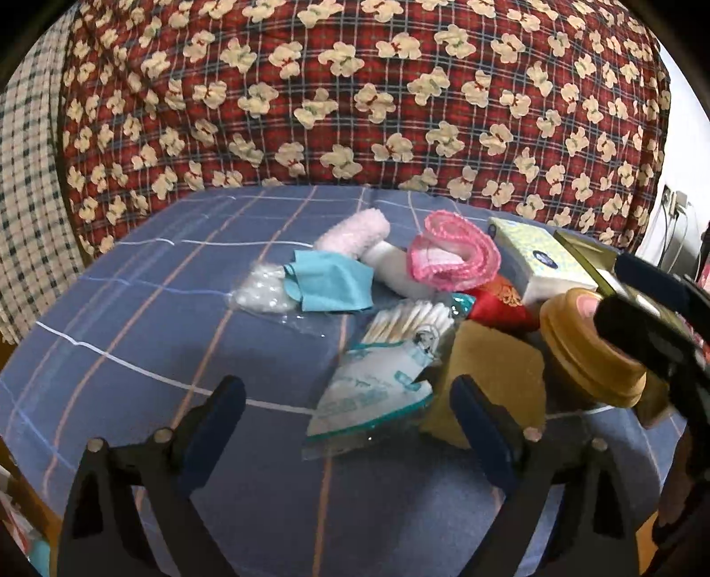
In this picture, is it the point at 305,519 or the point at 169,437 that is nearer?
the point at 169,437

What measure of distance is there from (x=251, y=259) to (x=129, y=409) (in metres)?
0.184

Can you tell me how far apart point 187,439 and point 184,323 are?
14.7 centimetres

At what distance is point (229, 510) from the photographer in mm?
91

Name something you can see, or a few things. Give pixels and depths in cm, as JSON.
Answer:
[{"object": "blue cloth", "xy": [133, 338], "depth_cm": 16.4}, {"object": "swab bag", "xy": [386, 373], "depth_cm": 12.1}]

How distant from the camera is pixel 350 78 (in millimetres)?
341

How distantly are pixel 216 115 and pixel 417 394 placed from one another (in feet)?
1.823

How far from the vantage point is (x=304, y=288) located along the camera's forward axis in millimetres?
190

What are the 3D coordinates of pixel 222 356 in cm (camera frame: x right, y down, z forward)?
(-8.3, 3.5, 16.4)

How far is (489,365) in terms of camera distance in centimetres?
12.2

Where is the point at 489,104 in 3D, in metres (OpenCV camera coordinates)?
(0.263, -0.371, 0.350)

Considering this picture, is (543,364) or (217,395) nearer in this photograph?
(217,395)

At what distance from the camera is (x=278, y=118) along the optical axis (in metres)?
0.394

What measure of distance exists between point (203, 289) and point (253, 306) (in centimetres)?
6.6

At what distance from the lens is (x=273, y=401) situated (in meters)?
0.143

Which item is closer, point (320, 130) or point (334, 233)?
point (334, 233)

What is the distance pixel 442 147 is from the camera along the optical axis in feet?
1.387

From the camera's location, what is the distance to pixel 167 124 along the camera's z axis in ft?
1.308
